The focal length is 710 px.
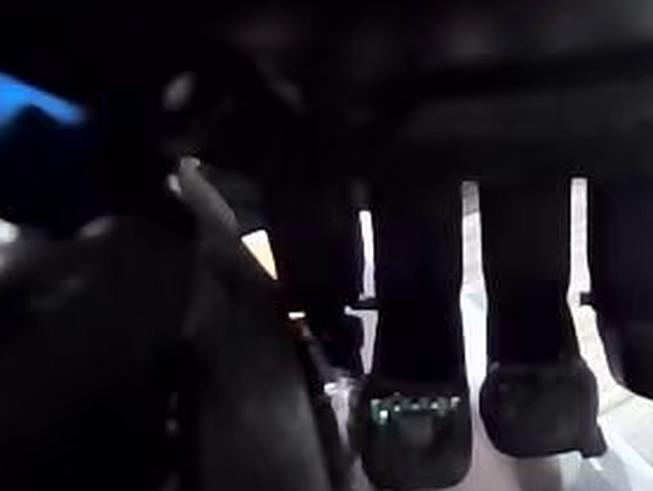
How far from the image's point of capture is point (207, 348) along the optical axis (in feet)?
0.21

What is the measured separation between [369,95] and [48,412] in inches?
1.42

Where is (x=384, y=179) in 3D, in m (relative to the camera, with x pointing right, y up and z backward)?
(0.006, 0.007, -0.072)

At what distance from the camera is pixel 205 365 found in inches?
2.54

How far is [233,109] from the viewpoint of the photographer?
0.07m

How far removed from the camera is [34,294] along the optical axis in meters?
0.05

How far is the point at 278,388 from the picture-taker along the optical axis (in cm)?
6.6

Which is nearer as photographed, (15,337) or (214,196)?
(15,337)

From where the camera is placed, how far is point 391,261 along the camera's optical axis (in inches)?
3.73

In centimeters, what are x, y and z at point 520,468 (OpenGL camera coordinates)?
(3.7, -4.2, -12.5)

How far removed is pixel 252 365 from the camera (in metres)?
0.07

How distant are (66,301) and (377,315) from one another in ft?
0.18

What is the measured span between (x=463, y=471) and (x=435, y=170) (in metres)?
0.05

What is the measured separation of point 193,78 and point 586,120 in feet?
0.11

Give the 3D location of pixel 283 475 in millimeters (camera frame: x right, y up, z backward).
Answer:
(-4, -20, -60)

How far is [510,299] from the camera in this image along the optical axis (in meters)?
0.10

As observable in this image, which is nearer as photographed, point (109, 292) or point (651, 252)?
point (109, 292)

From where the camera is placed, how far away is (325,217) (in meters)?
0.10

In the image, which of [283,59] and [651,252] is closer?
[283,59]
